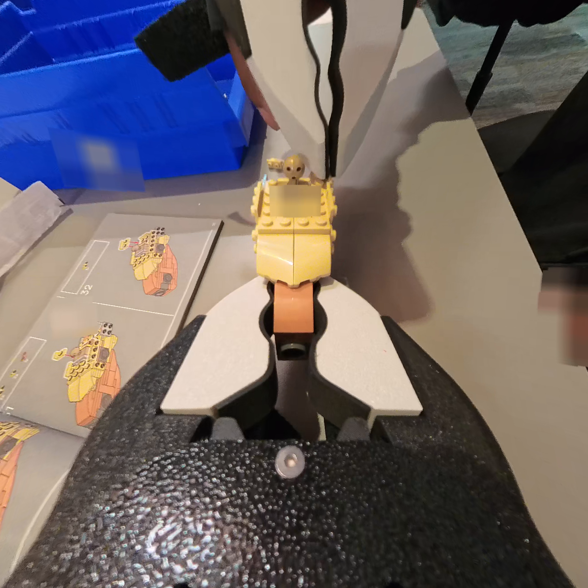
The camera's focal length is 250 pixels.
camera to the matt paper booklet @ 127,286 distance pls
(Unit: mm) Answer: 204
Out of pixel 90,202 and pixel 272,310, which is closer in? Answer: pixel 272,310
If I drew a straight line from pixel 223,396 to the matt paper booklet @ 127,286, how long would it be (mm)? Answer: 186
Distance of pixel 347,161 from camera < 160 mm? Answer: yes
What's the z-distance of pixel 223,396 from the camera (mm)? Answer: 65
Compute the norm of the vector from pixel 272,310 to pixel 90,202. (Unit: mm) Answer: 286
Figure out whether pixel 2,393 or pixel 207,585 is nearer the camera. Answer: pixel 207,585
